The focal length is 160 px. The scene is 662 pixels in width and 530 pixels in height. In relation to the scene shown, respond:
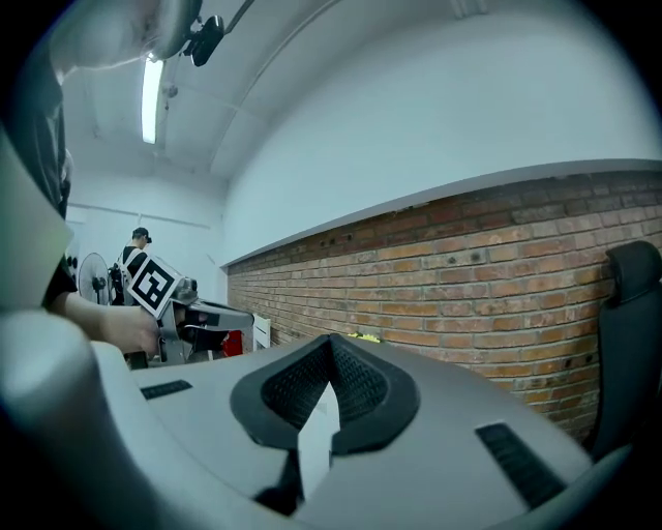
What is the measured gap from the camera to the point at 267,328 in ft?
3.695

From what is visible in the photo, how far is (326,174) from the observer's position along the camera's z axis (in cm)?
74.2

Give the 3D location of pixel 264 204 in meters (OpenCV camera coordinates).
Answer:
(-0.582, -0.486, 1.218)

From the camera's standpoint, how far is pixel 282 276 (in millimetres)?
1181

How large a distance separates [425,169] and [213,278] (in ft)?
10.030

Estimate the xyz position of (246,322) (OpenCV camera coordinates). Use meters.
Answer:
(-0.132, 0.093, 0.213)

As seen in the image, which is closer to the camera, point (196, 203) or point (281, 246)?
point (281, 246)

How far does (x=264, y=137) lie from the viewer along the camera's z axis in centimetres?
153.8

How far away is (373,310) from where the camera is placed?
2.200 ft

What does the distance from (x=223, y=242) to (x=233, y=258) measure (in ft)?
2.355

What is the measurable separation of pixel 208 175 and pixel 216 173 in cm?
21.2

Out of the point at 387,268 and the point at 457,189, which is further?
the point at 387,268

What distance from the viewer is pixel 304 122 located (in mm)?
960

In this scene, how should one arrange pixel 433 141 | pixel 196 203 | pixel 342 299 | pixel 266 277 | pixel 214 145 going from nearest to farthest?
pixel 433 141 < pixel 342 299 < pixel 266 277 < pixel 214 145 < pixel 196 203

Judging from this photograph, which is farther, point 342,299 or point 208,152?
point 208,152

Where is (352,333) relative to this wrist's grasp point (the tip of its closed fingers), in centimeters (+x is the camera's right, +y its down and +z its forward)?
(10.1, 30.3, 62.3)

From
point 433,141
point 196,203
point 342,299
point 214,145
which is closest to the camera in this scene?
point 433,141

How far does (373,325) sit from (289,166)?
115.9 centimetres

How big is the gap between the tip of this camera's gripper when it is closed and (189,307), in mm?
200

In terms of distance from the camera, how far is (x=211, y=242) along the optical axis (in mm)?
2316

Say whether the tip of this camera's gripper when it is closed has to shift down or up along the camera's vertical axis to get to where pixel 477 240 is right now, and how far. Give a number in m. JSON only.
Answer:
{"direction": "up", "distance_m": 0.126}

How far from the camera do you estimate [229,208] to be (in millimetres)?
2175

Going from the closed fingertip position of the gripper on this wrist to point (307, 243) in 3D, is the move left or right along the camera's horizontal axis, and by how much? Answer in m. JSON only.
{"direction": "left", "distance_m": 0.159}

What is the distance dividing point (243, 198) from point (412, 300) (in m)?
2.002

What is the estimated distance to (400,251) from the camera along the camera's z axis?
615mm

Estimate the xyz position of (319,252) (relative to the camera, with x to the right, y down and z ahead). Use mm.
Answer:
(-84, -59, 934)

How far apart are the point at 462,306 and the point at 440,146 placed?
0.555 m
